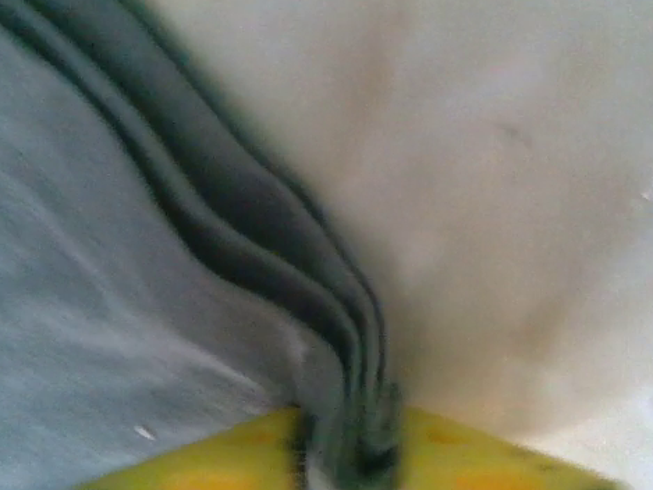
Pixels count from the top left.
> Distance from the surface at 483,238 to the surface at 10,446?
A: 9.0 cm
B: 17.3 cm
A
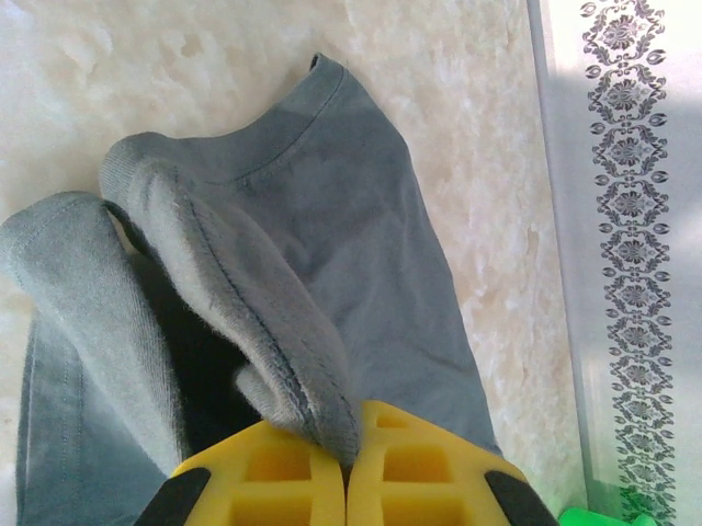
> Distance from the surface at 468,171 to the surface at 512,219?
A: 9.4 cm
B: 6.0 cm
A
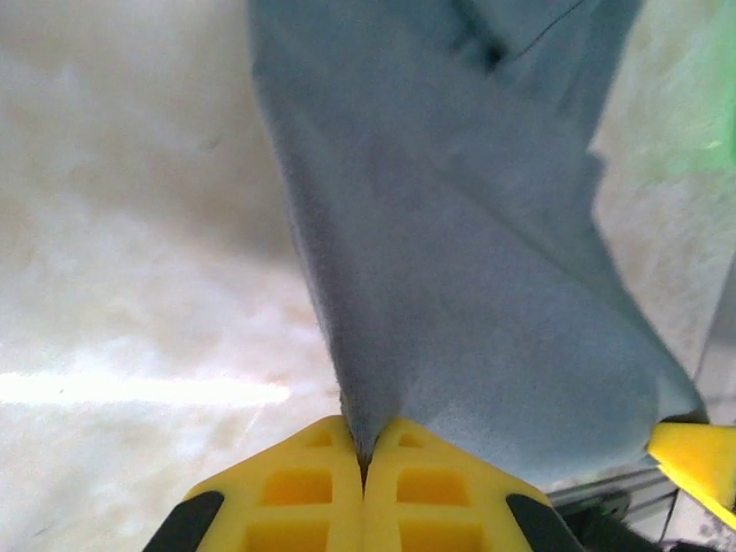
> Distance from the surface at 461,87 to the surface at 528,52?
A: 5.4 cm
B: 8.3 cm
A
